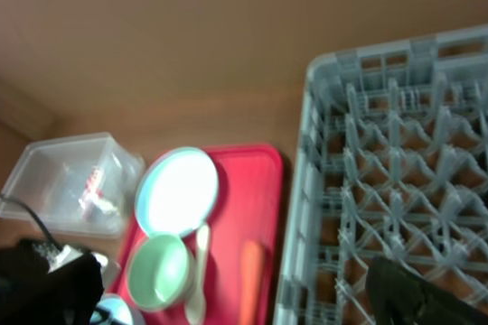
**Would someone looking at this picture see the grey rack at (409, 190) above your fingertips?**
Yes.

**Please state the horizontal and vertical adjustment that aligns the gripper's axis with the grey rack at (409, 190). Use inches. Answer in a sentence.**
The gripper should go 9.0 inches to the right and 4.7 inches down.

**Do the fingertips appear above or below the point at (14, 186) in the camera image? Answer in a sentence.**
In the camera image, the fingertips are below the point at (14, 186).

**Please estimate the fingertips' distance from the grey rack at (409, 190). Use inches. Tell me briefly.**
About 14.4 inches from the grey rack.

